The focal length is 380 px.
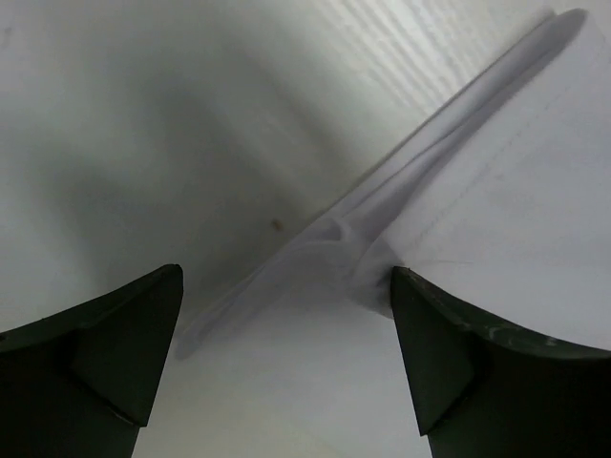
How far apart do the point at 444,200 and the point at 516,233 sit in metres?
0.040

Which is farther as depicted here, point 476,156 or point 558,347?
point 476,156

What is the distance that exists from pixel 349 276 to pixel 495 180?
0.240 ft

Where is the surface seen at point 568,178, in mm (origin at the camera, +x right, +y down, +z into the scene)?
(112, -22, 154)

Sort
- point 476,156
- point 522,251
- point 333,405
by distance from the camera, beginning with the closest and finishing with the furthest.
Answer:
point 476,156 → point 522,251 → point 333,405

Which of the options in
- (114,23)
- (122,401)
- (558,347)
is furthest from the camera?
(114,23)

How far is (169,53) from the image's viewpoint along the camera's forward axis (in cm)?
12.9

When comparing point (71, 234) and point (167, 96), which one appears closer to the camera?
point (167, 96)

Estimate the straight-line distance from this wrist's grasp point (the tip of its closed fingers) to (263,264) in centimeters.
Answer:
2.3

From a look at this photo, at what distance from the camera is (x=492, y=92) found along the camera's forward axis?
0.451 feet

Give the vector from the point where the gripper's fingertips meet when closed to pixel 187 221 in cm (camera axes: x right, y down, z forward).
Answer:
(-4.2, -2.1, 1.0)

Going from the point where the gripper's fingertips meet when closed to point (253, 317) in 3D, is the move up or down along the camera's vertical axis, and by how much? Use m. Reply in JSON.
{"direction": "down", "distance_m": 0.025}

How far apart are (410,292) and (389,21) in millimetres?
92

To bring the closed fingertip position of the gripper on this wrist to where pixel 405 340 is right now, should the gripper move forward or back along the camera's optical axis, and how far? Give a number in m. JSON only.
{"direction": "back", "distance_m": 0.020}

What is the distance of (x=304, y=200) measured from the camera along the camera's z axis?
15.6 centimetres

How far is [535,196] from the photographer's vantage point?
6.19 inches

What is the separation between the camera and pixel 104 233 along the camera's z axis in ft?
0.527

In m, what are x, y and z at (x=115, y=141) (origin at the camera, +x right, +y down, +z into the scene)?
(-0.070, -0.035, 0.143)

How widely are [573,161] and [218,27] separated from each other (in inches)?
5.78

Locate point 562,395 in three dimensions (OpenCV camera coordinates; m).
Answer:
(0.038, 0.023, 0.053)

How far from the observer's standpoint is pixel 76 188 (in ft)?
0.496

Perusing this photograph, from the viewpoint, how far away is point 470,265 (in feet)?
0.566

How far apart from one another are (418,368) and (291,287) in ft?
0.245

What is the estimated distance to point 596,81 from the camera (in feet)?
0.448

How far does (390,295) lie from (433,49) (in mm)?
97

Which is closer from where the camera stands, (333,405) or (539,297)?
(539,297)

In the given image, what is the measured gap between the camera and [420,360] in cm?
11.4
